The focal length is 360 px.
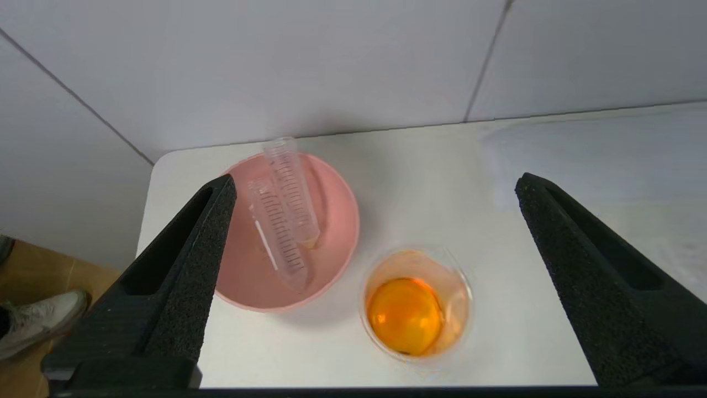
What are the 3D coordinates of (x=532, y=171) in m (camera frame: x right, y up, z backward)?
(0.205, 0.028, -0.398)

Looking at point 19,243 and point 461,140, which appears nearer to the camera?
point 461,140

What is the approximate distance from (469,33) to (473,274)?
0.229 m

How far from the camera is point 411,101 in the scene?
39.5 centimetres

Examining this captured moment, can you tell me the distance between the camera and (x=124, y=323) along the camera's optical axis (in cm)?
6.6

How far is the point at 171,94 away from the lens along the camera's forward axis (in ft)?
1.143

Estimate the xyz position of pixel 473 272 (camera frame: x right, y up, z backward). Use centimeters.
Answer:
(12.6, -7.7, -36.1)

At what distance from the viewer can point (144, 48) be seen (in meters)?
0.298

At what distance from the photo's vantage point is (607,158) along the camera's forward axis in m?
0.399

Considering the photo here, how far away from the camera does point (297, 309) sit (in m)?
0.361

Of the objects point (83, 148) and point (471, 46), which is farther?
point (83, 148)

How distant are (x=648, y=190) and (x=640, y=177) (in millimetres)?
16

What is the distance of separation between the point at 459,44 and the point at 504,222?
0.614 ft

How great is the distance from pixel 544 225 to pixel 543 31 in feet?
0.948

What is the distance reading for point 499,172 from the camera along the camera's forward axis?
40.1 cm

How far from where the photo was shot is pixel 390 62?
0.338 meters

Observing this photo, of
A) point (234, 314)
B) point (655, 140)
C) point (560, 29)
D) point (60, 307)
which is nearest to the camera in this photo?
point (560, 29)
